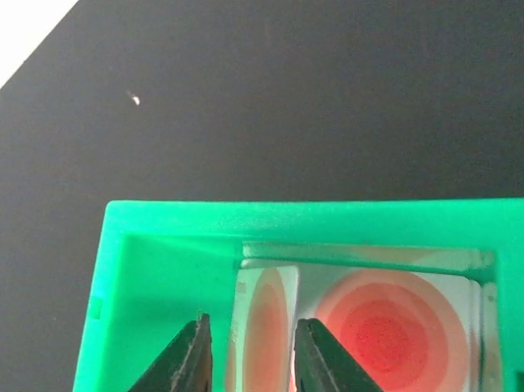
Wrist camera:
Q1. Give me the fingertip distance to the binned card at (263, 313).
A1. 6.2 cm

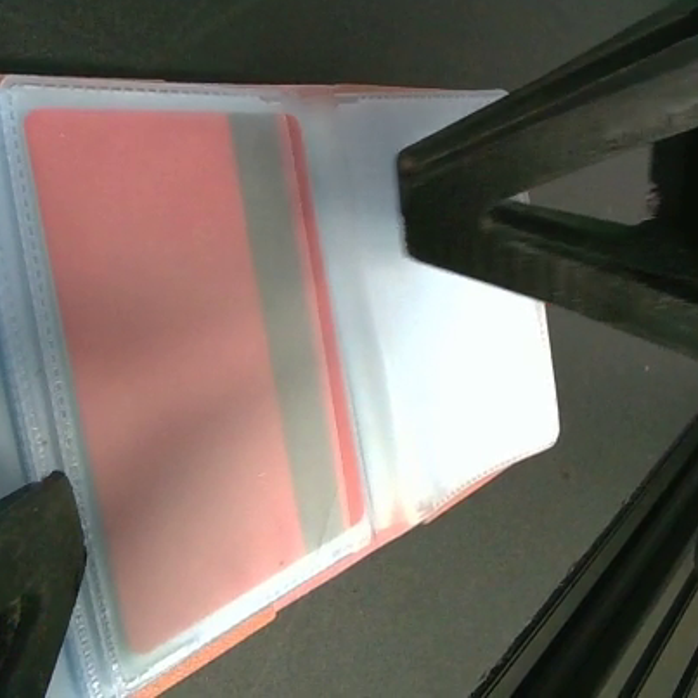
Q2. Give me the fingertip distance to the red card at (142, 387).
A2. 4.5 cm

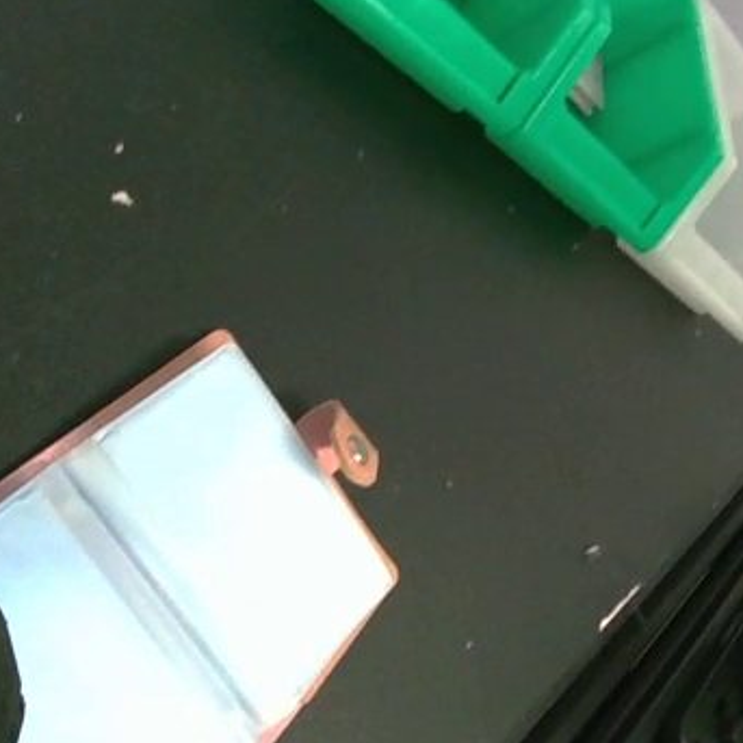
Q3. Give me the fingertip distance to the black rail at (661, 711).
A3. 33.4 cm

